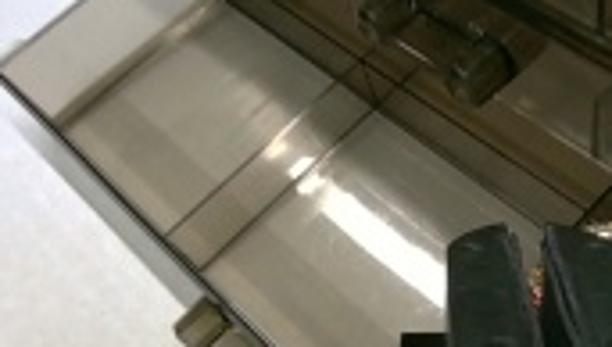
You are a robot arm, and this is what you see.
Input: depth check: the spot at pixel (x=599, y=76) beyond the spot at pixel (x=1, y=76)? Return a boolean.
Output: false
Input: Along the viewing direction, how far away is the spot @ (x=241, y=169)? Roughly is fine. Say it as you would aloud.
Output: twenty-two centimetres
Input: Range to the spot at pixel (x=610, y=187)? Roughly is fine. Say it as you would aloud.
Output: fourteen centimetres
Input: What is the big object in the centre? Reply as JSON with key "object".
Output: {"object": "see-through smoky plastic container"}
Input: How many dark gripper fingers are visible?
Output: Two fingers
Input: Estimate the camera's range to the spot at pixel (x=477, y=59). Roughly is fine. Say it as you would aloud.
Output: fourteen centimetres
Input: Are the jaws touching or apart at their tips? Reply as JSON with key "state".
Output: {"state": "apart"}
